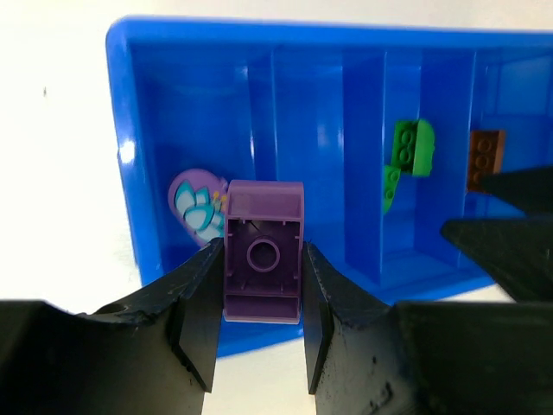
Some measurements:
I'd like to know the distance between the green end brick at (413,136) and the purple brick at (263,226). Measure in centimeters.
20.8 centimeters
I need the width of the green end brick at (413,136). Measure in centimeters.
3.5 centimeters
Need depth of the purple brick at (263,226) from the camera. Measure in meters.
0.142 meters
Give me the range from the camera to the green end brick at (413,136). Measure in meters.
0.293 meters
